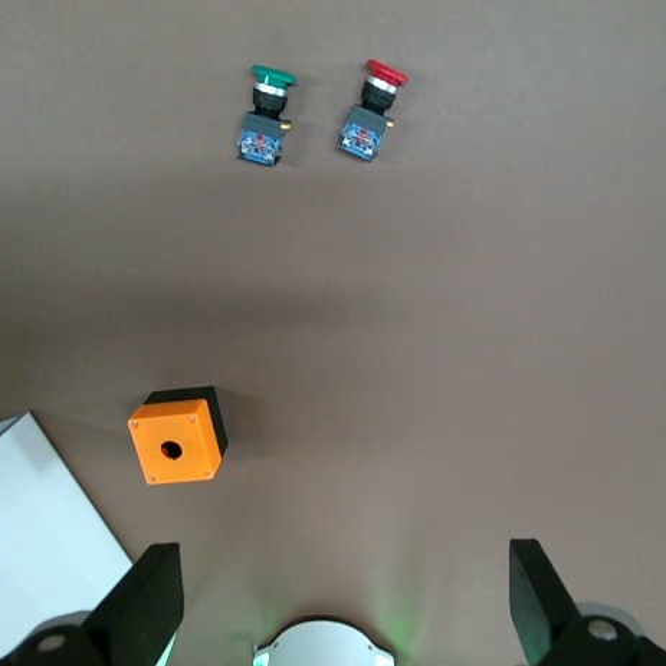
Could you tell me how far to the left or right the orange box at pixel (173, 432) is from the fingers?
left by 0.196 m
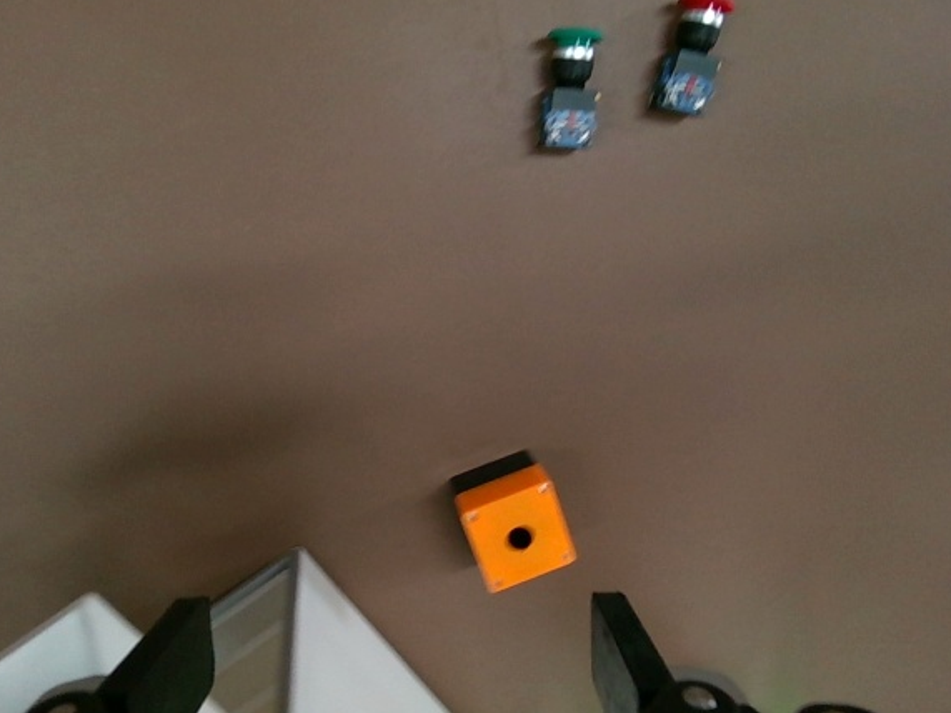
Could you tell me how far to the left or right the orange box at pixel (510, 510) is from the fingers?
right by 0.064 m
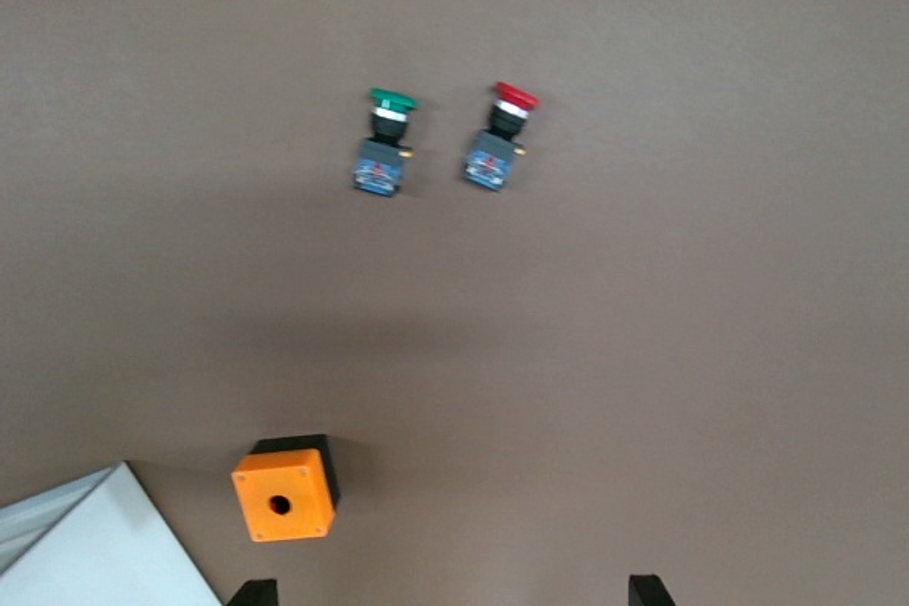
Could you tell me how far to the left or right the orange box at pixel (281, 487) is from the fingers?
left by 0.182 m
